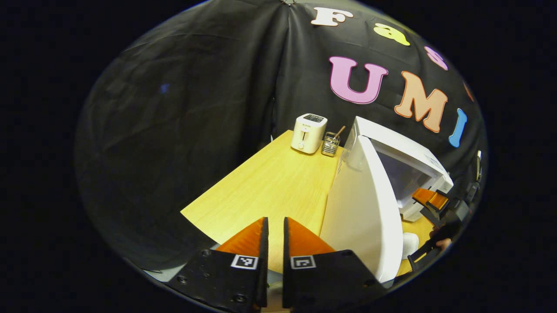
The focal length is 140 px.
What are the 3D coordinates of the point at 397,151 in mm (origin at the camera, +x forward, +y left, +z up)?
(244, -286, 19)

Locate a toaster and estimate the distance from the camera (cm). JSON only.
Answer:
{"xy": [308, 133], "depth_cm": 55.4}

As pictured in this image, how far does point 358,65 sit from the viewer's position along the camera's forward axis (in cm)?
46.4

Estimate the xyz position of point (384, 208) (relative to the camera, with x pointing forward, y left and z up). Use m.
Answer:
(0.102, -0.107, -0.058)

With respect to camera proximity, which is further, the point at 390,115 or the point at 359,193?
the point at 390,115

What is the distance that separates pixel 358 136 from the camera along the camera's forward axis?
286 millimetres

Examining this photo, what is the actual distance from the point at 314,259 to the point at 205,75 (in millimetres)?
568

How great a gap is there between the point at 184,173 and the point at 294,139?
19.12 inches

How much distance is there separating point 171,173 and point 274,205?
0.384 m

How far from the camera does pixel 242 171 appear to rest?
0.442 m

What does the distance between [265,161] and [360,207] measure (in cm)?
39.5

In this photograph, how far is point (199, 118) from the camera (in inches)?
16.60

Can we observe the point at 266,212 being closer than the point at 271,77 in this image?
Yes

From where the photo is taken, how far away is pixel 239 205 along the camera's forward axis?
329 millimetres

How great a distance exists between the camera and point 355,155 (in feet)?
0.872

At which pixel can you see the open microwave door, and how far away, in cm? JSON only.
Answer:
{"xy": [364, 217], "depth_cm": 13.0}

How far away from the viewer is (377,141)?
267 millimetres

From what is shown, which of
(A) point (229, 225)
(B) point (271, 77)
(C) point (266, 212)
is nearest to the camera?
(A) point (229, 225)

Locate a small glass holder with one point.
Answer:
[330, 144]

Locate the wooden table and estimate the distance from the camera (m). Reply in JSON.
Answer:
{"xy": [265, 187], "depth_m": 0.398}

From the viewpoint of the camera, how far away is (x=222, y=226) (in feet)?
0.874
